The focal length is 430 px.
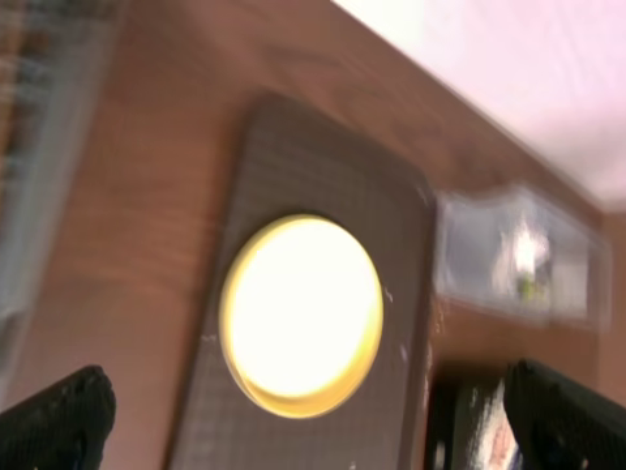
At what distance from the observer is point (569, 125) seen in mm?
655

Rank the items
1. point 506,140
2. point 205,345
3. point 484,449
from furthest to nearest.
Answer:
point 506,140 > point 484,449 > point 205,345

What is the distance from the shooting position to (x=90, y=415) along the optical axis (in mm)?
84

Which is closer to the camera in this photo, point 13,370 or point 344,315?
point 13,370

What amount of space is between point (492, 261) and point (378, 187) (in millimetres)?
256

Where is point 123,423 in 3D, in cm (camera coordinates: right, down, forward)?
(-14.5, 14.4, 31.8)

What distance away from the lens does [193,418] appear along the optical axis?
1.154ft

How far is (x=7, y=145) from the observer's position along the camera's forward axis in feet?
0.871

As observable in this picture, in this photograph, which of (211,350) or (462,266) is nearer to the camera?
(211,350)

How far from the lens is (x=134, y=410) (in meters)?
0.324

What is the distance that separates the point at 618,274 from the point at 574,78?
1.896 ft

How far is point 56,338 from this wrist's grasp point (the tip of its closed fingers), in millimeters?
268

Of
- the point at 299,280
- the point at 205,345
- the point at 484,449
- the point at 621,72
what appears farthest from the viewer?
the point at 484,449

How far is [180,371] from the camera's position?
13.66 inches

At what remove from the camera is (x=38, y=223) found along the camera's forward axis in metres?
0.272

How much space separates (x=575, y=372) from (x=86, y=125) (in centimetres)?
94.4

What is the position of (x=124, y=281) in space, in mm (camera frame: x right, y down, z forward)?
(-146, 36, 322)

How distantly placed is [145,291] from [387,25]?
40.8cm

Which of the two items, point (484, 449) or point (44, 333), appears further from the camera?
point (484, 449)

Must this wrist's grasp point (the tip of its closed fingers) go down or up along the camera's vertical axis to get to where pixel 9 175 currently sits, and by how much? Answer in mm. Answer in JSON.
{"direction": "up", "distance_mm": 72}

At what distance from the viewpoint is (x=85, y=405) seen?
8.1 centimetres

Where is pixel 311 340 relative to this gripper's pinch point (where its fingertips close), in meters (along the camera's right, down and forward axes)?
(0.001, 0.073, 0.337)

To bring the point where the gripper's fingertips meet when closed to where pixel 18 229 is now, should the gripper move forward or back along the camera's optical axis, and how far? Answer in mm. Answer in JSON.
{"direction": "forward", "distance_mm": 169}

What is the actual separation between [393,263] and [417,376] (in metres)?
0.151

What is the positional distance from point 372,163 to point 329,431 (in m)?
0.299

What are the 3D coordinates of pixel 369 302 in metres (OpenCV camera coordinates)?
(0.064, 0.077, 0.485)

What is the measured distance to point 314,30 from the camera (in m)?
0.454
